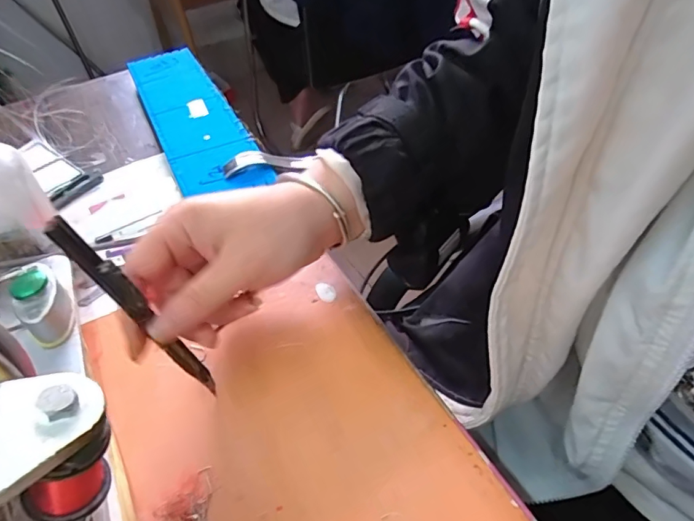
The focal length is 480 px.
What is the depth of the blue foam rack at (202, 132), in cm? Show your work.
Edge pixels: (168, 51), (231, 189)
True size parallel to the image plane: about 16.1 cm
Size in the image = sqrt((231 - 168)^2 + (189 - 51)^2) = 152 px
Depth = focal length * true size / size in the image = 480 * 16.1 / 152 = 50.8 cm
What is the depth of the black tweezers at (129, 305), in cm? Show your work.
Edge pixels: (49, 221), (215, 385)
True size parallel to the image plane: about 12.2 cm
Size in the image = sqrt((215 - 49)^2 + (385 - 221)^2) = 233 px
Depth = focal length * true size / size in the image = 480 * 12.2 / 233 = 25.1 cm
